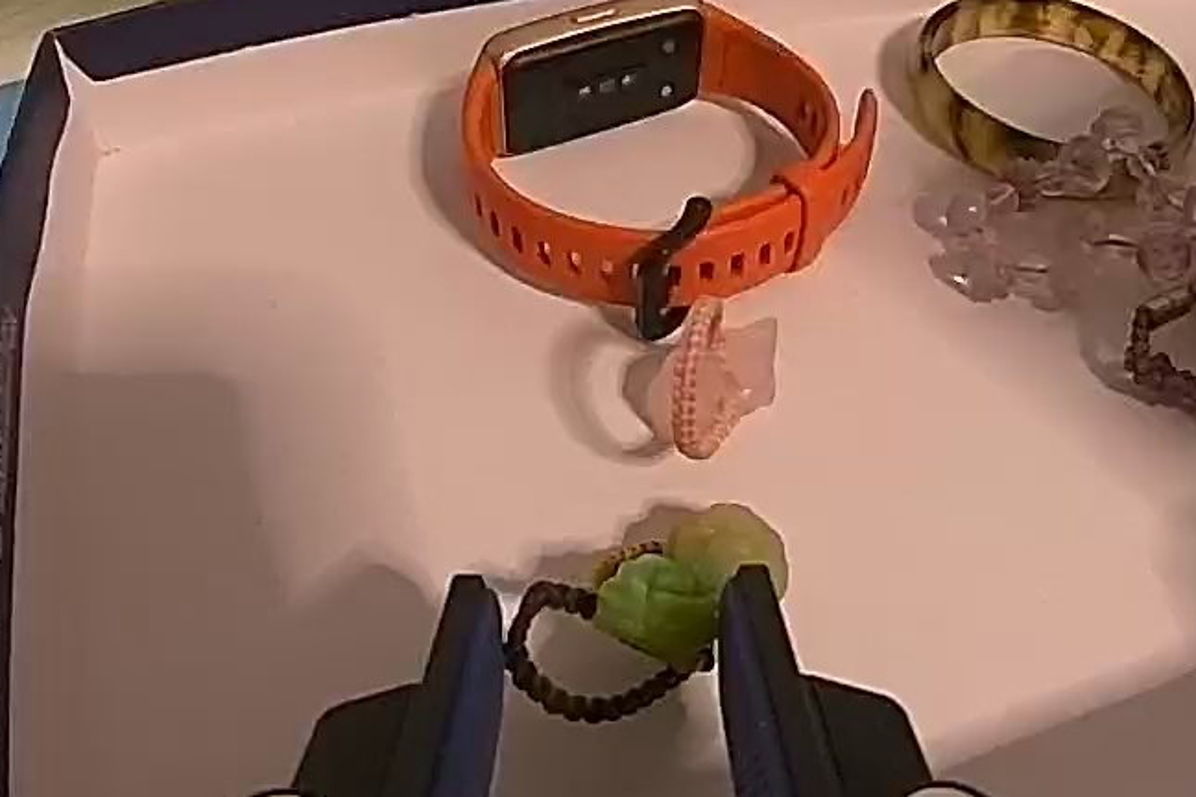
What gripper opening do I need for the orange watch seen at (556, 80)? (Unit: centimeters)
=> approx. 6.7 cm
